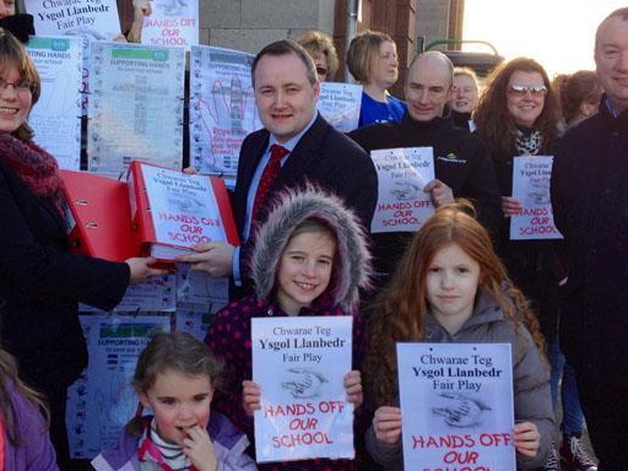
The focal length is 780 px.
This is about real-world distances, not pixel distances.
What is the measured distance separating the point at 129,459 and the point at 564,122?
3294 mm

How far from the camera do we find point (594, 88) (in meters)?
4.80

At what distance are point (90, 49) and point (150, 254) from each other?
47.4 inches

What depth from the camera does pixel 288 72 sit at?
289cm

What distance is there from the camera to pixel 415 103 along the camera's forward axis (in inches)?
151

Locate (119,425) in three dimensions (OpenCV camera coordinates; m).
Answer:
(-0.94, 0.92, 3.71)

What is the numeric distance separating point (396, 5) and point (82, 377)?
13527 millimetres

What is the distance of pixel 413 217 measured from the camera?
362cm

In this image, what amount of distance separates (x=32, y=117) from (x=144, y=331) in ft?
3.70

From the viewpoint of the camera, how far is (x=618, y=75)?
284cm

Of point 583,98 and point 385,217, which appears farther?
point 583,98

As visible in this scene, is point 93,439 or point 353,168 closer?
point 353,168

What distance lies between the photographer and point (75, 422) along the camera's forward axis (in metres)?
3.71

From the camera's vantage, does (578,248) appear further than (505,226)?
No

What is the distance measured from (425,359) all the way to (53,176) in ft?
4.51

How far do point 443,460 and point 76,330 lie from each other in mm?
1304

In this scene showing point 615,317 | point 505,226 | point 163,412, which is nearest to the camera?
point 163,412

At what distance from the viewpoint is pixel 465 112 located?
5885 mm

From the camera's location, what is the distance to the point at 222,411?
254 centimetres

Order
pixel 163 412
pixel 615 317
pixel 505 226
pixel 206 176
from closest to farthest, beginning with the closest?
pixel 163 412, pixel 615 317, pixel 206 176, pixel 505 226

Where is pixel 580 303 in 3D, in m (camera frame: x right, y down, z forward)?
(1.01, 0.26, 3.06)

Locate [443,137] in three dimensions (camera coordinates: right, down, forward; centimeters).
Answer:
(62, -47, 382)

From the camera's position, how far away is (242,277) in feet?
9.71
